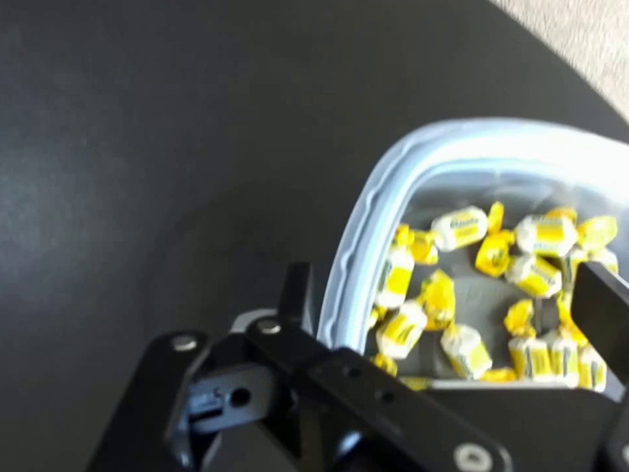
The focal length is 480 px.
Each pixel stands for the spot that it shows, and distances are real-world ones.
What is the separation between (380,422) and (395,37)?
0.616ft

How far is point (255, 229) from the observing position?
0.21m

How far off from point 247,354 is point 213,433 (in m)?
0.02

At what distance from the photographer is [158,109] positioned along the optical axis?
202mm

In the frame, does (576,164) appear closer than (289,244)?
Yes

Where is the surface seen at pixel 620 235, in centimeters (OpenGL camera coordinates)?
(14.2, 0.0, -21.2)

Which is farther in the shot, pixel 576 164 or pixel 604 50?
pixel 604 50

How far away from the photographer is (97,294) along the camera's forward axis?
198mm

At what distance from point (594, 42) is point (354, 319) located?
198mm

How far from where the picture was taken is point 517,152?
17.3 cm

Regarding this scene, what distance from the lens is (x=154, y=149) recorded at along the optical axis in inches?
7.93

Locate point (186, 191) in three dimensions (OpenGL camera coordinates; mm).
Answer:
(-52, 18, -203)

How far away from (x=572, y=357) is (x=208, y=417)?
6.97 inches

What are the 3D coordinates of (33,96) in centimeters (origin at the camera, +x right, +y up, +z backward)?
(-10.7, 5.3, -19.5)

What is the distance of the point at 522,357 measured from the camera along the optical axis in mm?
210

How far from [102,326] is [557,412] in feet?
0.56

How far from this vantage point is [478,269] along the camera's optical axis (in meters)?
0.22

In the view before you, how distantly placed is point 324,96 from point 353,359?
14.6 cm

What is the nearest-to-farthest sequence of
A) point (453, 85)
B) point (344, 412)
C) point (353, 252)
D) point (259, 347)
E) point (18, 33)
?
point (344, 412) → point (259, 347) → point (353, 252) → point (18, 33) → point (453, 85)

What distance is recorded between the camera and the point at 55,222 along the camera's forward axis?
195 mm

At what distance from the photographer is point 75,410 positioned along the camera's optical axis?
19.7 cm

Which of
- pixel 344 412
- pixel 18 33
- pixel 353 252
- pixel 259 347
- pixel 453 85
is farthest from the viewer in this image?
pixel 453 85

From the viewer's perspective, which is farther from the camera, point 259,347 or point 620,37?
point 620,37
